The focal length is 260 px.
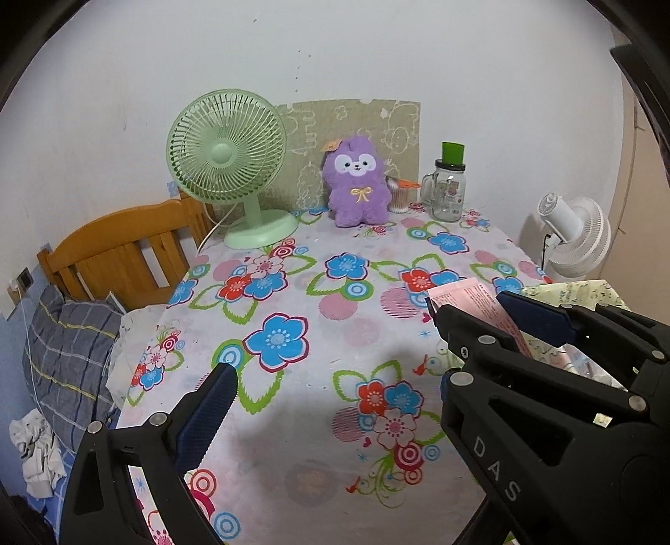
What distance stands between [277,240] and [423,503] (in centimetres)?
50.2

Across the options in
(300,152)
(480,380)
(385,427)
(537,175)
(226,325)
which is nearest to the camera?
(480,380)

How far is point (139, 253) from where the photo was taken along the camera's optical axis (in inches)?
25.02

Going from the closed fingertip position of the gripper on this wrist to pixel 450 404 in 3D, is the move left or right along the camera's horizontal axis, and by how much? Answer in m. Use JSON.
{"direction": "right", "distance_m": 0.034}

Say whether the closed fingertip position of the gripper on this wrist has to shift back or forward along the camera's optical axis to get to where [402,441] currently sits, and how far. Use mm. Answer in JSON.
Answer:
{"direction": "forward", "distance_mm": 75}

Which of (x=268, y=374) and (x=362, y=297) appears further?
(x=362, y=297)

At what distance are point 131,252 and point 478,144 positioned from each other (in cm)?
108.6

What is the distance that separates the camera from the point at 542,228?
724 mm

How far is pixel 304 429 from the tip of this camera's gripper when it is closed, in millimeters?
137

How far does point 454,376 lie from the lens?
0.233ft

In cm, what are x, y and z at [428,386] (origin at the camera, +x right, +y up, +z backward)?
(9.6, -9.9, -24.8)

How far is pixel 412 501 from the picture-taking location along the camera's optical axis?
159mm

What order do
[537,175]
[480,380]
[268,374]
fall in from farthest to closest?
[537,175]
[268,374]
[480,380]

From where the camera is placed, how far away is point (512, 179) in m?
0.616

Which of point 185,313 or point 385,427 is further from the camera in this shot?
point 185,313

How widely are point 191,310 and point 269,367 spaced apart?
0.184 metres

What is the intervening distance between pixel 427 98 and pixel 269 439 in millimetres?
740

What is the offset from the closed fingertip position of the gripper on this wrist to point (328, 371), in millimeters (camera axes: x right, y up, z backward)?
(-10, -51, -144)

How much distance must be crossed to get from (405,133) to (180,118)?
1.667 ft

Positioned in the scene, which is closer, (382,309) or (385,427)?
(385,427)

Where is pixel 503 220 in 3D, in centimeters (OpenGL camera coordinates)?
(55.5, 24.2, -70.8)

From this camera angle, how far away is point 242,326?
0.333 m

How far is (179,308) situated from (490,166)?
2.773 ft

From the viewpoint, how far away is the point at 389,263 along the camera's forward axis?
427 mm

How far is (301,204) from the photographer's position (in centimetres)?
64.3

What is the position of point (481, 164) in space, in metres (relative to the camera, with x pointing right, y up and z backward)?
(0.414, 0.371, -0.593)

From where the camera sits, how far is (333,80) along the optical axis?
447 mm
